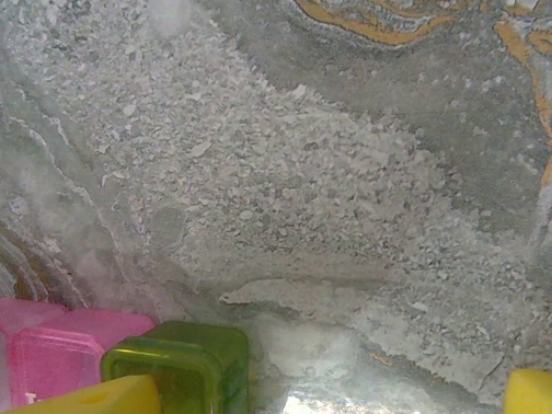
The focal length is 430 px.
How far does the pink container at pixel 1,318 sit to either side of the jaws?
=> Left: 0.088 metres.
Which way is the pink box at pixel 55,356 from the fingertips, left or right, and how far?
=> Left: 0.068 metres.
Please report the left/right offset of the olive-green container at pixel 196,363 from the gripper.
=> Left: 0.030 metres.
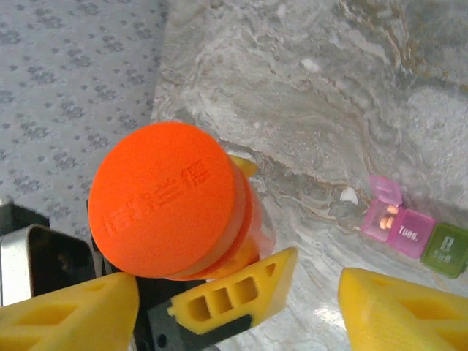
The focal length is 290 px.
How far does the orange cap at pixel 166,210 sit to either side of the jaws?
=> Left: 0.021 metres.
Which way is the small white fleck at pixel 309,65 from the fingertips, left or right, and how far?
=> Right: 0.099 metres.
